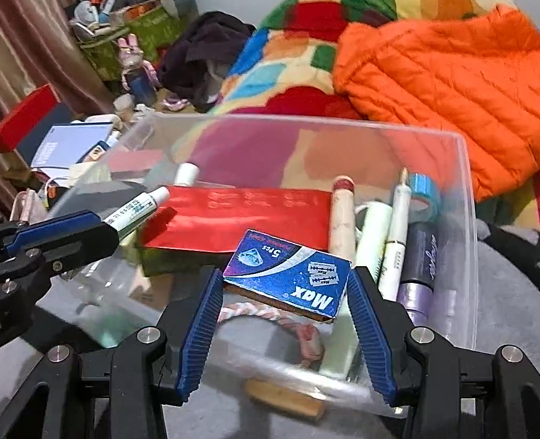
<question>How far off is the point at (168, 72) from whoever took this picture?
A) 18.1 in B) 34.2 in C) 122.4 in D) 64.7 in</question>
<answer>B</answer>
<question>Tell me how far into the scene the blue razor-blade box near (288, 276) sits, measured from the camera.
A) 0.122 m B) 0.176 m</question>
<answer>A</answer>
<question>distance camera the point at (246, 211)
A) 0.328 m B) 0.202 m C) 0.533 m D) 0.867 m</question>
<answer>B</answer>
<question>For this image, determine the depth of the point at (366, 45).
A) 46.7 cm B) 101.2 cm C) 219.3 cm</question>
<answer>A</answer>
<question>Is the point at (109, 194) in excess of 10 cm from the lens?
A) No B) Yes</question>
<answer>B</answer>
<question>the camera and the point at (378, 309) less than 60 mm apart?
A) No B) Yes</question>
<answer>A</answer>
